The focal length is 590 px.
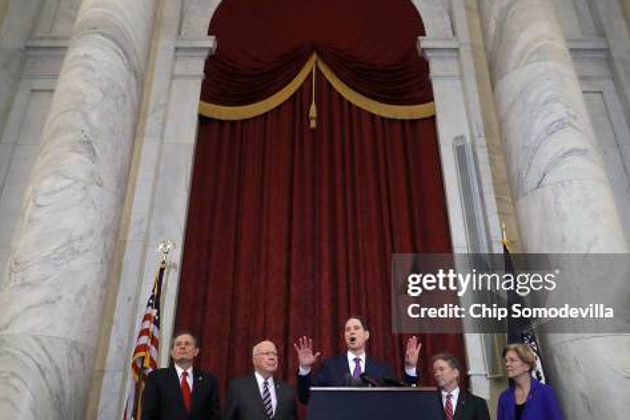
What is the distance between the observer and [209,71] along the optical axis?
242 inches

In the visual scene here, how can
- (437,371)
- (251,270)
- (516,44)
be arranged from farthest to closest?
1. (251,270)
2. (516,44)
3. (437,371)

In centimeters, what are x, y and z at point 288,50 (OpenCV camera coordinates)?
(-29, -176, 644)

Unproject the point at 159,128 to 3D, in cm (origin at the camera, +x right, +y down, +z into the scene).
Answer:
(-149, -78, 563)

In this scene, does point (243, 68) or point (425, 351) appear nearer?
point (425, 351)

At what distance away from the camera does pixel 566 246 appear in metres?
3.55

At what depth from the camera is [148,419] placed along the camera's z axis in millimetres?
3449

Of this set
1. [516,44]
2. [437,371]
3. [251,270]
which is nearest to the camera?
[437,371]

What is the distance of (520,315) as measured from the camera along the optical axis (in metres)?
4.16

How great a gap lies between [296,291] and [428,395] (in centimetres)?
354

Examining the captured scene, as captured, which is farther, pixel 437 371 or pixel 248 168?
pixel 248 168

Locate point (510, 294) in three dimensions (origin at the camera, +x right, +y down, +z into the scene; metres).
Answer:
(1.46, 0.62, 4.37)

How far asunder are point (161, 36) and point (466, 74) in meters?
3.21

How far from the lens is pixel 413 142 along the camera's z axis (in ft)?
19.9

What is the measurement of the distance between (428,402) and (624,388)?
1.91m

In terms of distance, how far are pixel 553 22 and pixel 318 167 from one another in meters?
2.53

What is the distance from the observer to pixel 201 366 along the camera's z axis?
491cm

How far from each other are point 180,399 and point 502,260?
288 centimetres

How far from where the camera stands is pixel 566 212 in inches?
143

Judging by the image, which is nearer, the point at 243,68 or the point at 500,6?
the point at 500,6

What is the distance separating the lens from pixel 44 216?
361 cm

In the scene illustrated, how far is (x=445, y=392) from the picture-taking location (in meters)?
3.58

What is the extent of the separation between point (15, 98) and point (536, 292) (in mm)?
5140
